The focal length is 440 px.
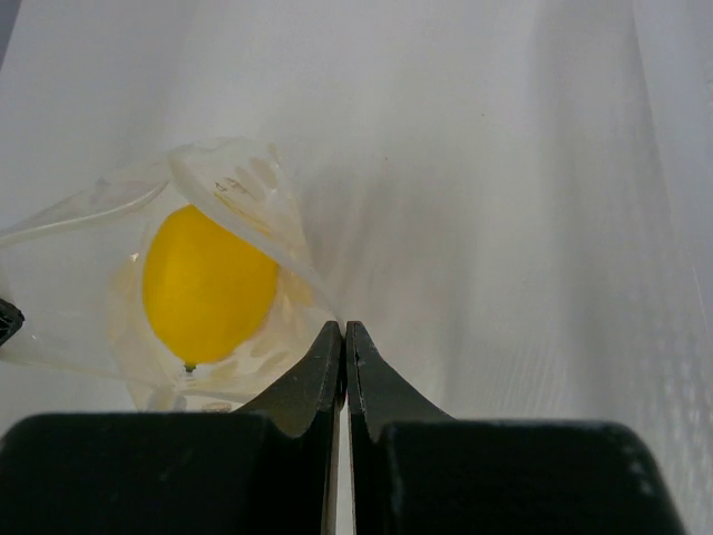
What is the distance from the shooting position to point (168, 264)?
0.711 ft

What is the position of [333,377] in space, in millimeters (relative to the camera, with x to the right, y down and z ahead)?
(-5, 23, 97)

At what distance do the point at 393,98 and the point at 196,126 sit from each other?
6.47 inches

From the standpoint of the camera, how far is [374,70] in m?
0.29

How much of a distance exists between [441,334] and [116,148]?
324 mm

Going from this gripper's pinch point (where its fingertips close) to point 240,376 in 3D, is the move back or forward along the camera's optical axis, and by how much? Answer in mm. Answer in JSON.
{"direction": "forward", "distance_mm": 90}

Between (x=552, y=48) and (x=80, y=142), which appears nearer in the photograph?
(x=552, y=48)

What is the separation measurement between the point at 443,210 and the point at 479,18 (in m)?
0.12

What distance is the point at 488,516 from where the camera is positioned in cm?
3.0

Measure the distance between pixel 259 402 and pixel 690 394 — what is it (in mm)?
208

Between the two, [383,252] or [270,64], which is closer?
[383,252]

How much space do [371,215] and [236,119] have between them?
0.14m

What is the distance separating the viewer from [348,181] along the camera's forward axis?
0.932ft

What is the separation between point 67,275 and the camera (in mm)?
383

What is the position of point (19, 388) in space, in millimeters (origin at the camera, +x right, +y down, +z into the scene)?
(-295, 103, 377)

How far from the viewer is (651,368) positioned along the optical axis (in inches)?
8.03

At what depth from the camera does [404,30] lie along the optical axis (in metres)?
0.29

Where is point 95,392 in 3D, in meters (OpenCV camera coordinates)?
(-0.209, 0.097, 0.346)

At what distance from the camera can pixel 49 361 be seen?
1.225 ft

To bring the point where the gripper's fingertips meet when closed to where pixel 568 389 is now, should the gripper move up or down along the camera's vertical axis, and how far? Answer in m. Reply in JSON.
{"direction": "down", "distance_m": 0.039}

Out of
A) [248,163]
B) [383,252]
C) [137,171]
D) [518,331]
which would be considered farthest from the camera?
[137,171]

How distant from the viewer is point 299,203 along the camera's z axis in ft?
0.97

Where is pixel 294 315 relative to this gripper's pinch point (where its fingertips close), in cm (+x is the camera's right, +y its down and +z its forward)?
(-3.1, 0.5, 9.7)

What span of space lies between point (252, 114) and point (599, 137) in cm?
23.3

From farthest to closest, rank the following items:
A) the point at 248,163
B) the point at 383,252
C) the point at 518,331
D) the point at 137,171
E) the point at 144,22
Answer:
the point at 144,22
the point at 137,171
the point at 248,163
the point at 383,252
the point at 518,331

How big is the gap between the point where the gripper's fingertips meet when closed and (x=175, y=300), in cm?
10.8

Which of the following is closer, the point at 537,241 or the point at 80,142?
the point at 537,241
